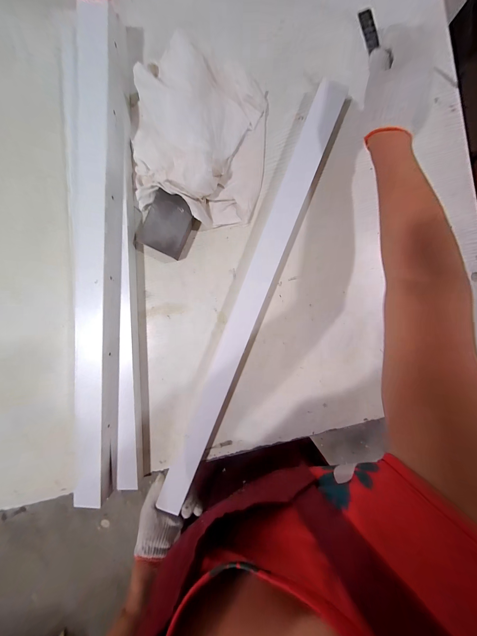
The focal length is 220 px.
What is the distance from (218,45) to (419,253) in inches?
18.29

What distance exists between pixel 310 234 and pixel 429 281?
20.0cm

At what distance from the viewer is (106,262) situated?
34.0cm

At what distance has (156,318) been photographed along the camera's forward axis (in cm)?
39.4

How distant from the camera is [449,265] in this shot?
0.240 meters

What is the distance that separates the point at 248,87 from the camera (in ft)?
1.112

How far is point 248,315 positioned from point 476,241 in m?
0.429

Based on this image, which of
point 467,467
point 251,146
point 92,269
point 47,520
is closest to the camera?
point 467,467

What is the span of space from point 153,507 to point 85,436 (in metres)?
0.180

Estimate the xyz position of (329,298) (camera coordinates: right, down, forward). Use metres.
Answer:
(0.166, -0.035, 0.392)

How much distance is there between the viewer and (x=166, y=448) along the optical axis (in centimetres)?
41.0

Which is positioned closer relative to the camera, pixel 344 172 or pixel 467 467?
pixel 467 467

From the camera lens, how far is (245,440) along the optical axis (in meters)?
0.412

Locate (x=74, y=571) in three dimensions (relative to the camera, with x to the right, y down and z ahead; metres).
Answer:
(-1.161, 1.791, 1.522)

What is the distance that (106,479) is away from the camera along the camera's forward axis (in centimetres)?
38.1

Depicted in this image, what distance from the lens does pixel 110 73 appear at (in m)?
0.319

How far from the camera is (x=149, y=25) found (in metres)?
0.354

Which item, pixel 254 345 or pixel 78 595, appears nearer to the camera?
pixel 254 345

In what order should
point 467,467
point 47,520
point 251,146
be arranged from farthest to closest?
point 47,520 > point 251,146 > point 467,467

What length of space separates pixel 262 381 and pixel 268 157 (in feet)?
1.315

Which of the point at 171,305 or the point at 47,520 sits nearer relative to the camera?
the point at 171,305

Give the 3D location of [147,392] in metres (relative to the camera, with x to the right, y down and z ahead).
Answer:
(-0.173, 0.142, 0.408)

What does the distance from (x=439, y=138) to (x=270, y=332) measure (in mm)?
445
